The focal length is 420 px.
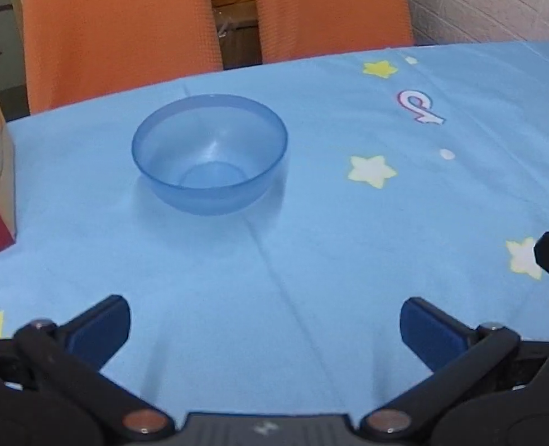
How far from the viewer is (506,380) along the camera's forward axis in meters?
0.083

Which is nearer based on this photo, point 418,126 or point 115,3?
point 418,126

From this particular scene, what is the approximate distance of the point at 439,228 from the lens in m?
0.269

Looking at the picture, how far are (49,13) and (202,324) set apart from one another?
68.0 centimetres

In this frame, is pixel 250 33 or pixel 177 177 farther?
pixel 250 33

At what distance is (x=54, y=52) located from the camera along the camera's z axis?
0.639 meters

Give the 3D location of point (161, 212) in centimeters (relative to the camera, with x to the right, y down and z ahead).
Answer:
(-7.5, -0.6, 26.9)

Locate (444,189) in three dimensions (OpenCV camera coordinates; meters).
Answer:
(0.128, -0.024, 0.294)

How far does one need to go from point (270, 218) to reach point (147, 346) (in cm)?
11.3

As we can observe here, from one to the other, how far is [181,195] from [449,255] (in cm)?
17.3

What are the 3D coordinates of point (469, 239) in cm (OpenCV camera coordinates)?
(13.4, 1.2, 26.3)

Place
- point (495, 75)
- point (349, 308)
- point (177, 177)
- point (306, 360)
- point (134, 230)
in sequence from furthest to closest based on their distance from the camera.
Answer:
point (495, 75) > point (177, 177) > point (134, 230) > point (349, 308) > point (306, 360)

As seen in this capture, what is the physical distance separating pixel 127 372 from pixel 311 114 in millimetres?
252

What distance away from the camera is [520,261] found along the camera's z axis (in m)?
0.251

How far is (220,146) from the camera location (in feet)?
1.007

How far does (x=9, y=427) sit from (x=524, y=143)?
1.358 feet

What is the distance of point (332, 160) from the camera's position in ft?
1.017

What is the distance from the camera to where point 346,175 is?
29.9 cm

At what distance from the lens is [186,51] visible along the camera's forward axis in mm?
705

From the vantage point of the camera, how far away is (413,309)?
0.460 feet

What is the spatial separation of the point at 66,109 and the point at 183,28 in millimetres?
416

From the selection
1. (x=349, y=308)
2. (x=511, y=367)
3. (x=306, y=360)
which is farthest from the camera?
(x=349, y=308)

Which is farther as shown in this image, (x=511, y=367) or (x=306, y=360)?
(x=306, y=360)
